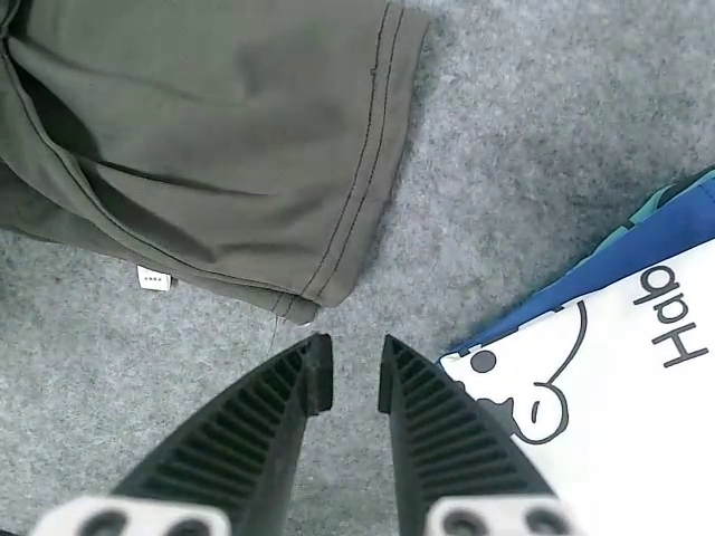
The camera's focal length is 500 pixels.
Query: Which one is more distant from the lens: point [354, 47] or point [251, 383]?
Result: Point [354, 47]
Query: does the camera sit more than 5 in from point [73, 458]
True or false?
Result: True
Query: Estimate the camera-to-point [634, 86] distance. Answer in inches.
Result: 9.7 in
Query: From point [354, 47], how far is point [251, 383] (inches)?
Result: 7.1 in
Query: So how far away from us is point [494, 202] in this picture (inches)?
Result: 10.0 in
